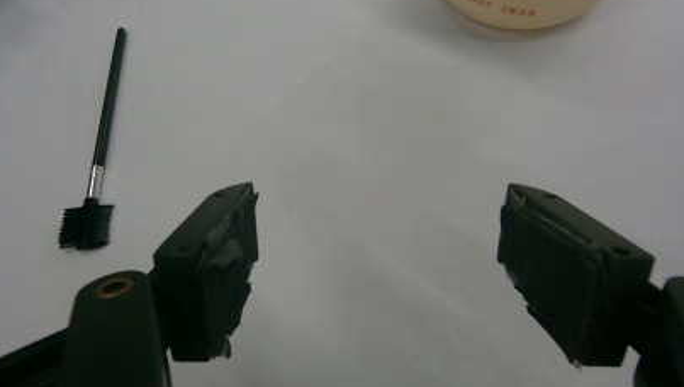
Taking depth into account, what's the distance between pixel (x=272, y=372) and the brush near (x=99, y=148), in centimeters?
16.7 centimeters
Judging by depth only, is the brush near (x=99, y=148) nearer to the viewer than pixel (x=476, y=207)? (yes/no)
no
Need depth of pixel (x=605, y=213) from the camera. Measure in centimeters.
16.8 centimeters
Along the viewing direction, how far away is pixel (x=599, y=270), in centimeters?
6.6 centimeters
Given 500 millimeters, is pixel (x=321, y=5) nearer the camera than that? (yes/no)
yes
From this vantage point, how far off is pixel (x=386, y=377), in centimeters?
15.6 centimeters
